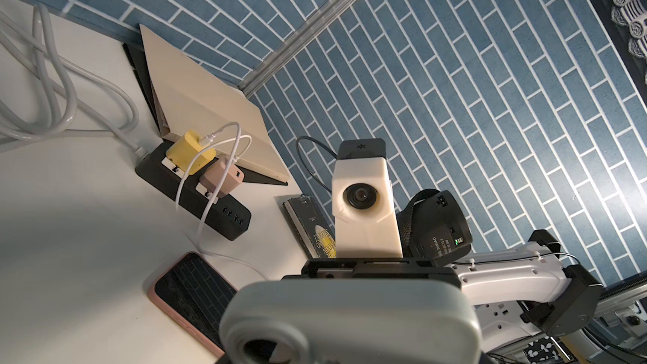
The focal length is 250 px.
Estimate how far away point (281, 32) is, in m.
0.686
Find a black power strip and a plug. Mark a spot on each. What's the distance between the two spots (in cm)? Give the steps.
Black power strip: pixel (229, 215), depth ~ 38.7 cm
Plug: pixel (181, 152), depth ~ 33.5 cm
Gap in the image plane ~ 9.0 cm
Depth gap = 38.7 - 33.5 = 5.2 cm
Distance = sqrt(gap in the image plane**2 + depth gap**2) = sqrt(9.0**2 + 5.2**2) = 10.4 cm
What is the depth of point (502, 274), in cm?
30.7
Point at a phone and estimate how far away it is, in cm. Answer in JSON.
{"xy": [191, 292], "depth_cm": 30.1}
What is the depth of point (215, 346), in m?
0.290
